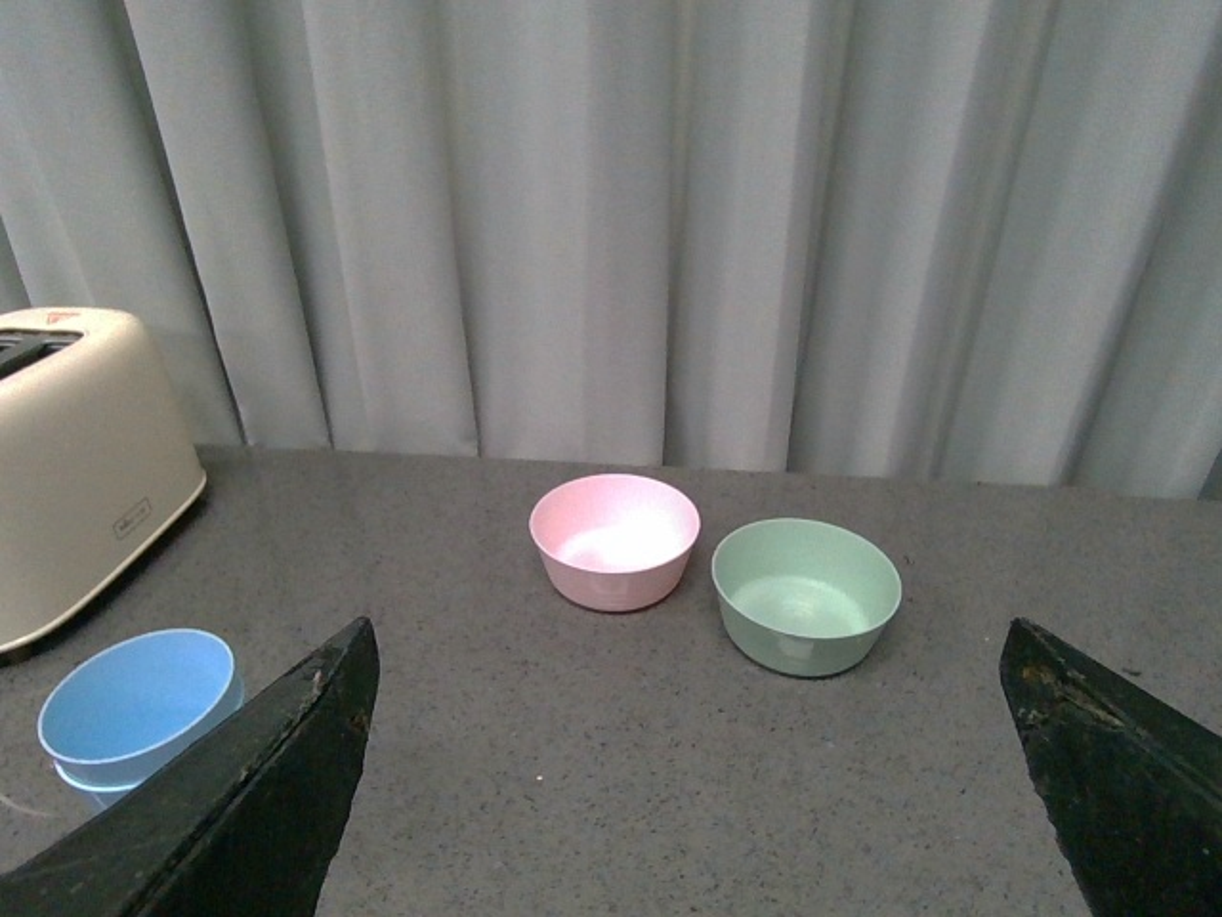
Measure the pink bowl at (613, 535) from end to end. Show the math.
True size ≈ 11.2 cm
Edge pixels: (535, 542), (694, 542)
Size in pixels = 694 − 535 = 159 px
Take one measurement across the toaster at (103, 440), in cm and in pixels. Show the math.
True size ≈ 20.2 cm
Edge pixels: (103, 310), (103, 585)
Size in pixels = 585 − 310 = 275 px
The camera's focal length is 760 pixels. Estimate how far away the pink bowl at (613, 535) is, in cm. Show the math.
Distance = focal length × true size ÷ size in pixels = 760 × 11.2 ÷ 159 = 53.5 cm
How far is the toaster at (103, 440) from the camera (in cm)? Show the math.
Distance = focal length × true size ÷ size in pixels = 760 × 20.2 ÷ 275 = 55.8 cm
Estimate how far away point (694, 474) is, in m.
0.678
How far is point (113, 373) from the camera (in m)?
0.526
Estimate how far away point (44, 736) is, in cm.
31.5
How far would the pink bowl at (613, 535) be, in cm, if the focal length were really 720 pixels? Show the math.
Distance = focal length × true size ÷ size in pixels = 720 × 11.2 ÷ 159 = 50.7 cm
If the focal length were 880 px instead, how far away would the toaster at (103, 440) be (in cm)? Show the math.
Distance = focal length × true size ÷ size in pixels = 880 × 20.2 ÷ 275 = 64.6 cm
